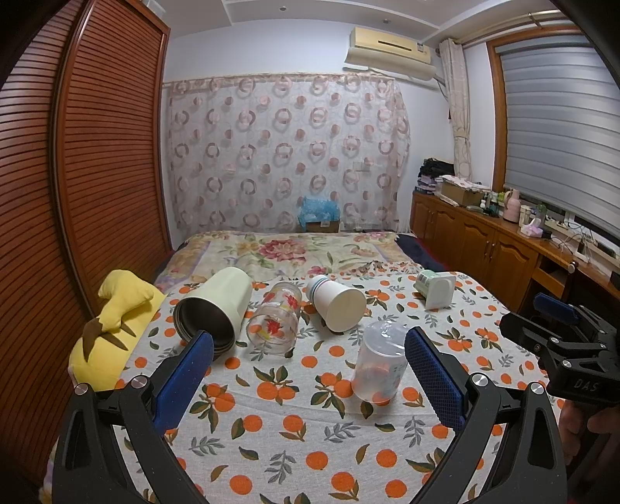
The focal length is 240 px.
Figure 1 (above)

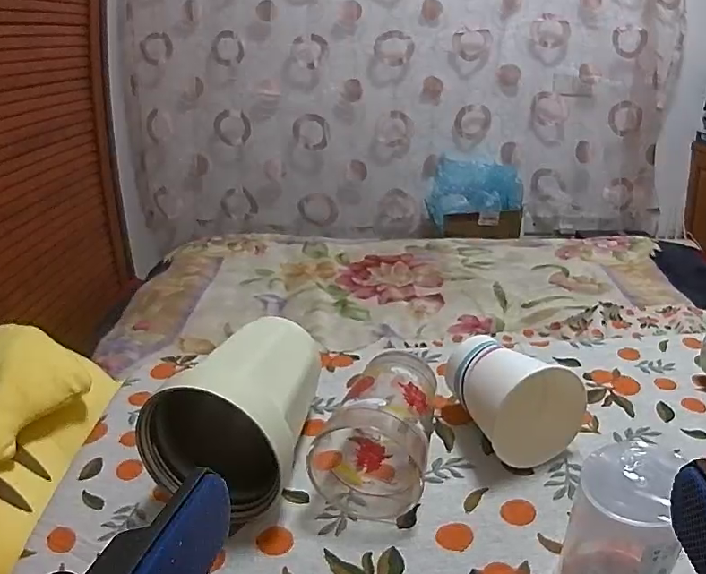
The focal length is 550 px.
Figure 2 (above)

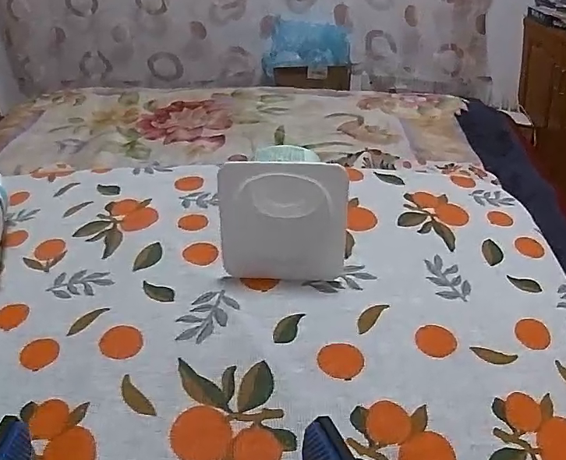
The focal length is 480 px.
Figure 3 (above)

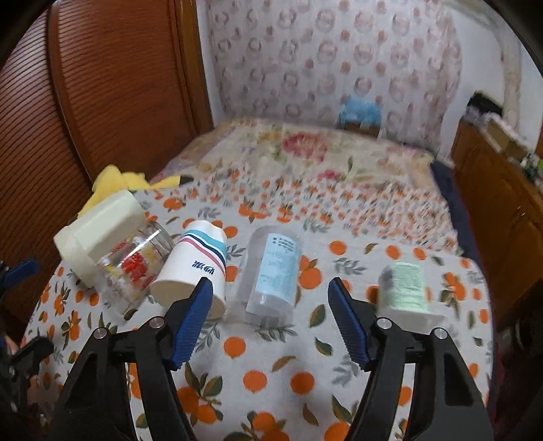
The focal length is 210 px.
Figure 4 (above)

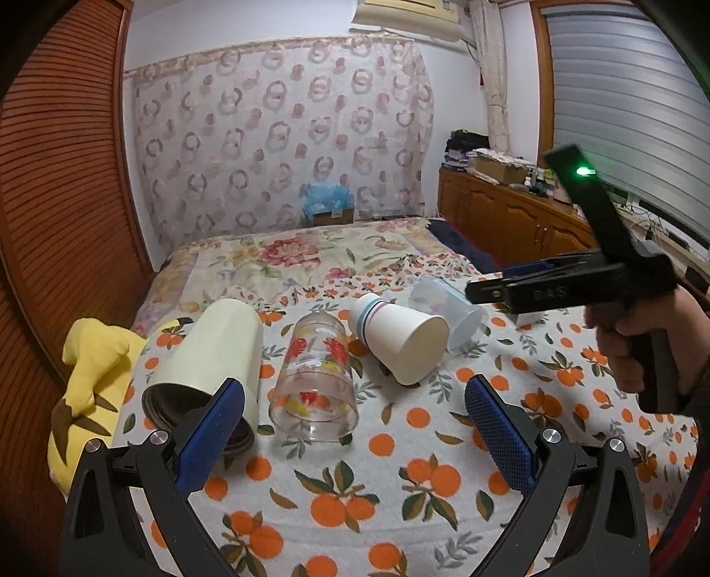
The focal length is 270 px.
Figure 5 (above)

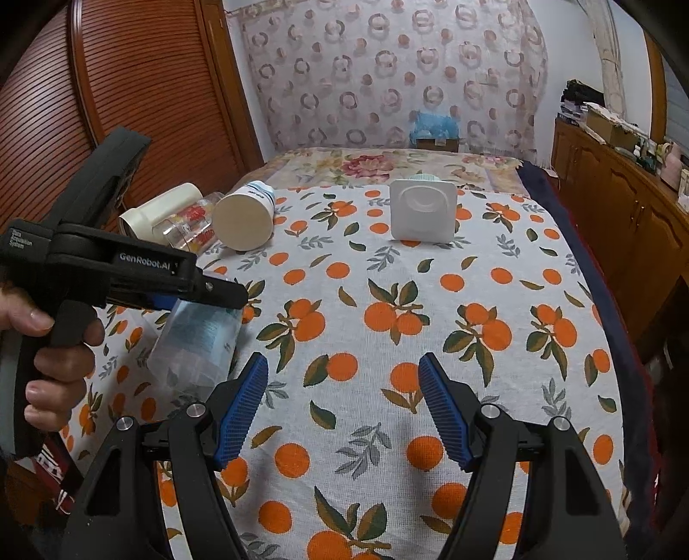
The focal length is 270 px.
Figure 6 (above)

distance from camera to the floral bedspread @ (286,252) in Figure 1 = 1.307 meters
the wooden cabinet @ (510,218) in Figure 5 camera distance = 1.455 meters
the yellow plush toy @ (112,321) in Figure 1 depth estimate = 0.393 meters
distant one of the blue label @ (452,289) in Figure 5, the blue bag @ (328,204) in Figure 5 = the blue bag
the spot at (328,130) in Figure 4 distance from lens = 1.157 meters
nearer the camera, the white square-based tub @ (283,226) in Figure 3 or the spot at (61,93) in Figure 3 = the white square-based tub @ (283,226) in Figure 3
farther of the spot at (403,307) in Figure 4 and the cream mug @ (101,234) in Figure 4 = the cream mug @ (101,234) in Figure 4
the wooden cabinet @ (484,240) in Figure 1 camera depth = 1.300 meters
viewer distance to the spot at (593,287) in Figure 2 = 1.212 meters
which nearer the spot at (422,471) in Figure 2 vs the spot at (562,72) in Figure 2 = the spot at (422,471) in Figure 2
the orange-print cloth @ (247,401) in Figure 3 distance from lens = 0.185 meters
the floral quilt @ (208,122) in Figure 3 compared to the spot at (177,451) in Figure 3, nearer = the spot at (177,451) in Figure 3
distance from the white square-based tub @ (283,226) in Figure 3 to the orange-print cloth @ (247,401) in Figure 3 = 0.089 meters
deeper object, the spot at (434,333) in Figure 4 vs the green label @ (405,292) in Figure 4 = the green label @ (405,292) in Figure 4
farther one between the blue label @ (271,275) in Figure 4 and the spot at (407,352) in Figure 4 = the blue label @ (271,275) in Figure 4
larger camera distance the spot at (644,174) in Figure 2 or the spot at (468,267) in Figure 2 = the spot at (644,174) in Figure 2
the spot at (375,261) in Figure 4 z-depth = 0.223 meters
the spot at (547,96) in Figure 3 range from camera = 1.749 meters
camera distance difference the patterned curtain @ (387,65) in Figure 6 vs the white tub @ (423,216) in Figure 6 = 1.147 meters
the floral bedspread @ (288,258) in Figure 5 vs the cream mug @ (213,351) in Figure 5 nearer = the cream mug
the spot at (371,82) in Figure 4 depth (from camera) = 1.307 meters
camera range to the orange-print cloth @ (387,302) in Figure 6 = 0.206 meters
